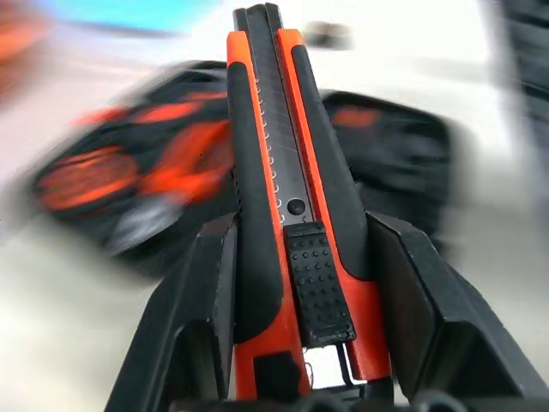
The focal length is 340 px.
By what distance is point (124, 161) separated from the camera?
0.247m

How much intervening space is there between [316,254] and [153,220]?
0.529 feet

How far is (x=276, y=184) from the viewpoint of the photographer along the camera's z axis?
0.328 feet

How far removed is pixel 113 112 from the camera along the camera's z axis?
11.21 inches

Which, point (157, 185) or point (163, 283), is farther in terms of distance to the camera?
point (157, 185)

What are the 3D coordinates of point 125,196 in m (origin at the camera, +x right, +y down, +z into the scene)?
(-0.101, -0.007, 0.229)

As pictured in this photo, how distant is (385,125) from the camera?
0.287 m

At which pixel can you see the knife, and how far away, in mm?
(295,196), 97 mm

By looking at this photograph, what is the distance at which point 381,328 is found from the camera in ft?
0.248

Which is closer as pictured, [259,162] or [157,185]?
[259,162]

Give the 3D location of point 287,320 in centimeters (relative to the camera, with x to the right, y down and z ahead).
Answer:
(0.3, 2.5, 7.4)

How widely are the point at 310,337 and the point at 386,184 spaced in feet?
0.646

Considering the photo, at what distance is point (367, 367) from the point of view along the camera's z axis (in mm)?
72

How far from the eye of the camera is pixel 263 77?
12.5 centimetres

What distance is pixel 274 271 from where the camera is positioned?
80 millimetres

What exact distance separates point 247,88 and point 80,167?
0.182 meters

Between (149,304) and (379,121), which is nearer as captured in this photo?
(149,304)
